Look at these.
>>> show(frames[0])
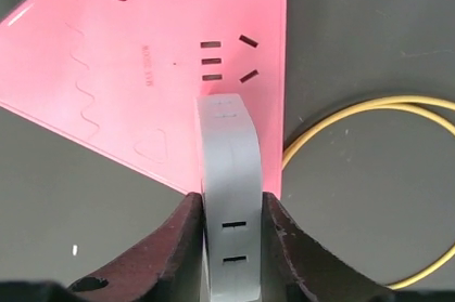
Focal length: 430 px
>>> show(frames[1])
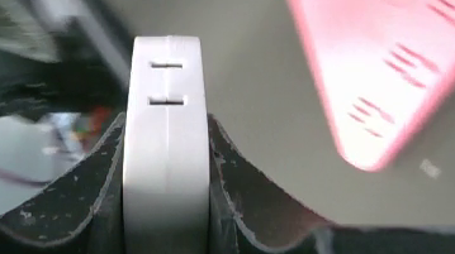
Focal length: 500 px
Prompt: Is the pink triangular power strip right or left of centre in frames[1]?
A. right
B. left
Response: A.

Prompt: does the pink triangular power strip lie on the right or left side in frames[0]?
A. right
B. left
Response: B.

